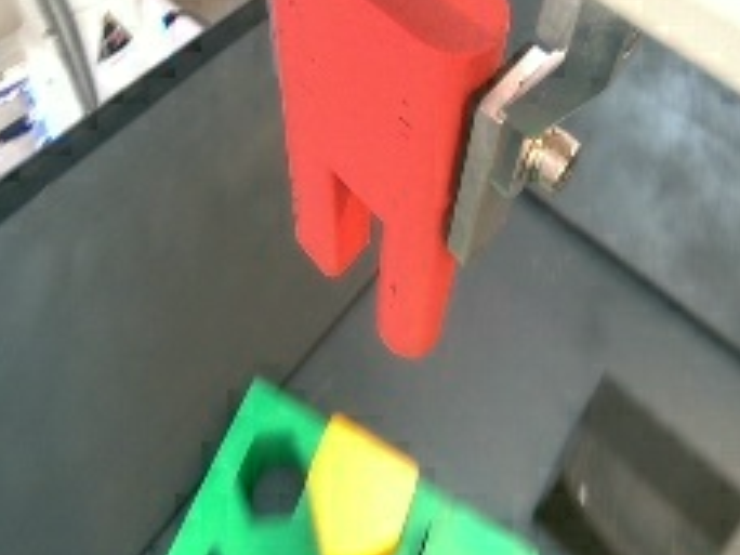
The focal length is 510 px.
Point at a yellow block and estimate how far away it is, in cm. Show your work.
Position in the image: (361, 488)
Endpoints: (311, 489), (403, 520)
Apparent size = √((403 − 311)² + (520 − 489)²) = 97 px
Actual size ≈ 5.8 cm
Depth = focal length × actual size ÷ apparent size = 510 × 5.8 ÷ 97 = 30.5 cm
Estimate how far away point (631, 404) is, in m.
0.413
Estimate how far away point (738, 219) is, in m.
0.466
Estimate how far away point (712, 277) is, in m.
0.475
